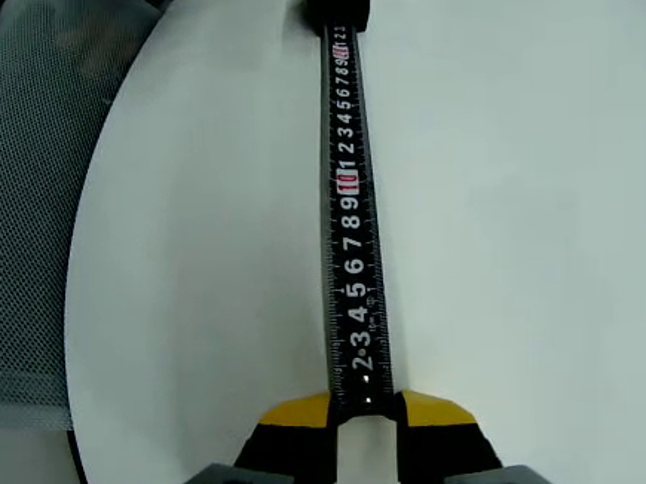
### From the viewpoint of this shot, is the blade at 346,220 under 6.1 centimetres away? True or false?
false

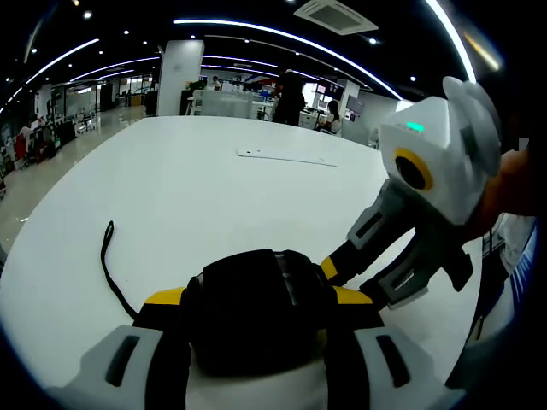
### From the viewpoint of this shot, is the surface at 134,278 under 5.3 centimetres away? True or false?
false

